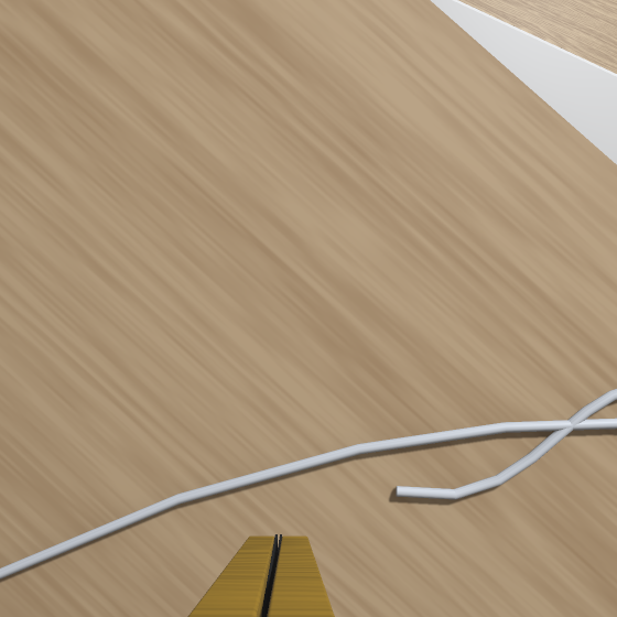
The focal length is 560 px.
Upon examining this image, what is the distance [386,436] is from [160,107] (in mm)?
137

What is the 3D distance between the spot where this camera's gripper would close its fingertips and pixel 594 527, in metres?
0.113

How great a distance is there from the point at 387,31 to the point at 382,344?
106 mm

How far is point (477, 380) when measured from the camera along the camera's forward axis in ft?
0.624

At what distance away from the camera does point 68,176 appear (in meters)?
0.194

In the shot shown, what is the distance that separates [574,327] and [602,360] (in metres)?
0.014

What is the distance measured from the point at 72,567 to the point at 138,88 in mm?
168

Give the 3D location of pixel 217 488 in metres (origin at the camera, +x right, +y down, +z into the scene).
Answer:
(-0.031, 0.061, 0.190)

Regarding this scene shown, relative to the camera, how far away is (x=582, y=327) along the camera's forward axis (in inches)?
7.43

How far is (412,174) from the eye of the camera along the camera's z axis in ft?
0.624

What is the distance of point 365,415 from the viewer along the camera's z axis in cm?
19.1

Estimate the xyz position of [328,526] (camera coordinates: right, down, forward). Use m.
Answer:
(0.007, 0.074, 0.192)

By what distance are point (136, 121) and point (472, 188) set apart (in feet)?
0.384

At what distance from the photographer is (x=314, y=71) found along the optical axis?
0.627 feet

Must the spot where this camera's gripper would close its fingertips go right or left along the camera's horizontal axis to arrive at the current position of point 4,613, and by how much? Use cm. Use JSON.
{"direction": "left", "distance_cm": 9.8}

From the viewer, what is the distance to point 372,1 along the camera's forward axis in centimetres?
19.0

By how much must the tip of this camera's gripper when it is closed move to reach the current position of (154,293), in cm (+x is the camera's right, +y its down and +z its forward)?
(-4.5, -7.1, 4.6)

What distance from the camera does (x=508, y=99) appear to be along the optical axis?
189 mm

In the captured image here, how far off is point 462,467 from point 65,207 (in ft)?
0.534

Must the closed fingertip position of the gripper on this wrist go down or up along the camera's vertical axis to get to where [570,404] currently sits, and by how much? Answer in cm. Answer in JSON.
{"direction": "up", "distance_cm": 3.3}

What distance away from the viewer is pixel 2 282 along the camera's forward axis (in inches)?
7.68

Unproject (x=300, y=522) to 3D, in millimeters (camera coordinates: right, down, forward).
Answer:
(-3, 73, 192)
